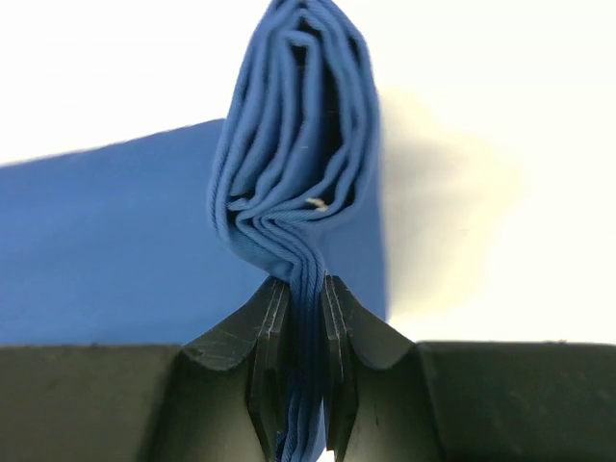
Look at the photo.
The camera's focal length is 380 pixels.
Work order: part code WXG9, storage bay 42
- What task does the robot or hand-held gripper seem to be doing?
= It seems to be picking up or folding a piece of blue cloth.
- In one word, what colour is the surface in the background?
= White
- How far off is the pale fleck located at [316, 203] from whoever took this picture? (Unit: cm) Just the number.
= 12.1
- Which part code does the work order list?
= The work order lists part code WXG9.
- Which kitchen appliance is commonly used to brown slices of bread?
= A toaster
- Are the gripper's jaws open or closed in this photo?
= Closed, or nearly so
